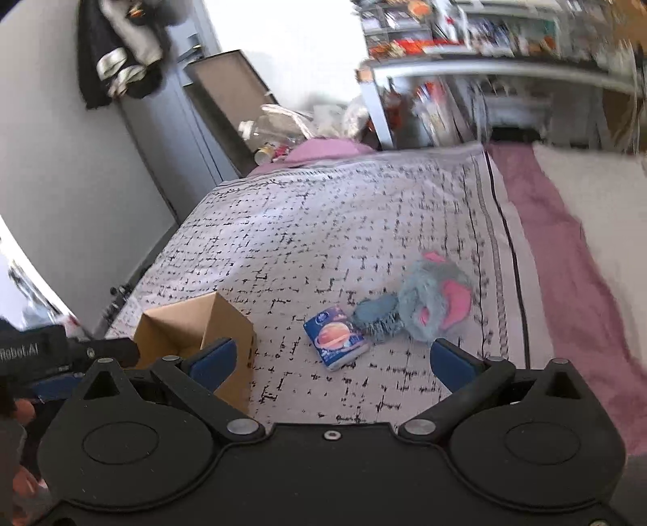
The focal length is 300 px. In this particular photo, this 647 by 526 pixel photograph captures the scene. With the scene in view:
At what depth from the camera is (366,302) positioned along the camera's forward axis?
368 millimetres

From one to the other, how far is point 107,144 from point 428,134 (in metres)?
1.57

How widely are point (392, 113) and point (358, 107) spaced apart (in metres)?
0.10

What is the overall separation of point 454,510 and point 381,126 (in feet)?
2.90

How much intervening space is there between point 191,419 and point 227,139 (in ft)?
3.23

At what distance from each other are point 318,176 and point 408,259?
0.37 m

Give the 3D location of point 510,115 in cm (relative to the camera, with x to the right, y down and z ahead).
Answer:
(68.4, -58.2, 90.5)

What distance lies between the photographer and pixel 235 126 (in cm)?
87.8

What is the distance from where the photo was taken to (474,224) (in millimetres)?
444

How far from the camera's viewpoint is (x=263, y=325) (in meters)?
0.41

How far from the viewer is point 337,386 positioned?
30.9 centimetres

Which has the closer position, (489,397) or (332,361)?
(489,397)

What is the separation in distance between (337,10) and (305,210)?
2.692 feet

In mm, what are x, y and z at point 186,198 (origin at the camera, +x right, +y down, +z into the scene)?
(-856, -407, 1603)

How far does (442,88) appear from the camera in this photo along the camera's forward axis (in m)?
0.81

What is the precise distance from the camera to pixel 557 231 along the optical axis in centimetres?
35.6

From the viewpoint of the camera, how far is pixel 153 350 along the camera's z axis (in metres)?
0.36

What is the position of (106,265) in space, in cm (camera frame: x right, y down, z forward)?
(-116.9, -1.1, 124.8)

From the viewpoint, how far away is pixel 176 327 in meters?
0.38

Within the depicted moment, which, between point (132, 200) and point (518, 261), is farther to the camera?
point (132, 200)

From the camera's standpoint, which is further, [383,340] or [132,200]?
[132,200]

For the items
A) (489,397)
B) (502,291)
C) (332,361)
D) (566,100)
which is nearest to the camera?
(489,397)

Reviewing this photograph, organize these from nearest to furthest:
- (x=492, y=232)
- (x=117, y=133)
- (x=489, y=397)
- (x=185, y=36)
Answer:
(x=489, y=397), (x=492, y=232), (x=185, y=36), (x=117, y=133)
